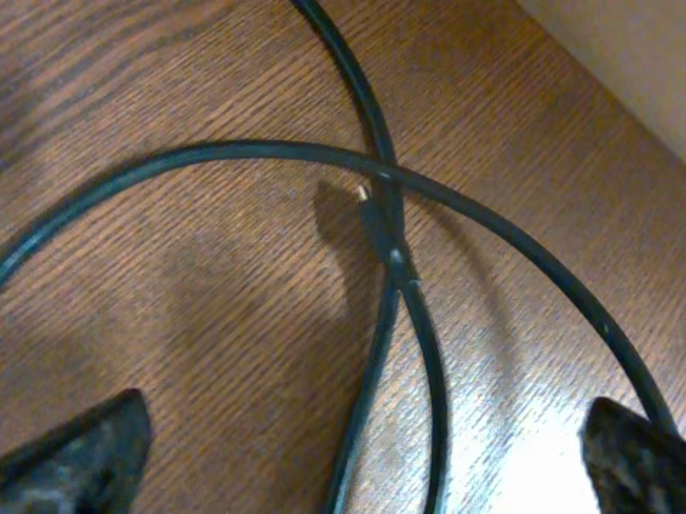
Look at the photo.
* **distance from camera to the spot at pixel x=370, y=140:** 16.0 cm
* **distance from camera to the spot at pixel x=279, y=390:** 13.9 cm
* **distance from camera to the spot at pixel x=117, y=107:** 15.2 cm
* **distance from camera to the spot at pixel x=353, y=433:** 13.7 cm
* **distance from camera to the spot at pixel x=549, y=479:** 14.2 cm
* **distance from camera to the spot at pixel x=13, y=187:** 14.2 cm
